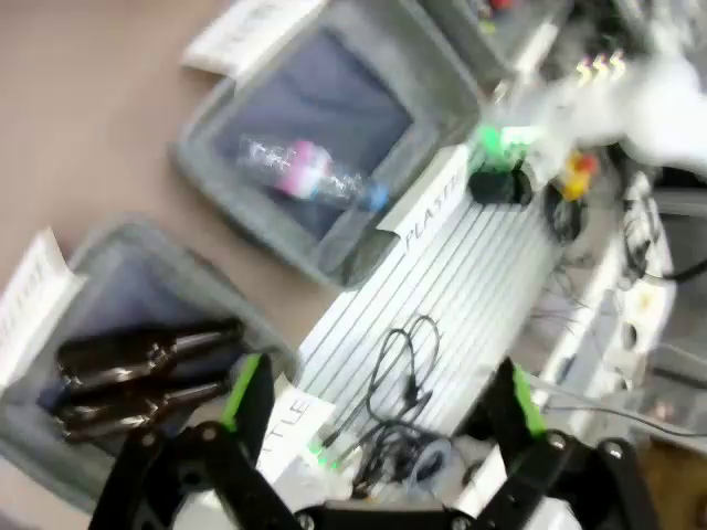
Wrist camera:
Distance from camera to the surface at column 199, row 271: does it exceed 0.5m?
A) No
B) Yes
A
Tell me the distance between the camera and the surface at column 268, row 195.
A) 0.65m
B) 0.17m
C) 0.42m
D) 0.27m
C
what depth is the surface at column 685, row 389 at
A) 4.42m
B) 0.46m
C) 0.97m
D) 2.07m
C
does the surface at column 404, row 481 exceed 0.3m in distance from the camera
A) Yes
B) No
A
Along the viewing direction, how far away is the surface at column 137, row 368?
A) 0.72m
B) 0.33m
B
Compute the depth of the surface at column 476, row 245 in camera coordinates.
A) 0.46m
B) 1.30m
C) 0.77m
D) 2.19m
C
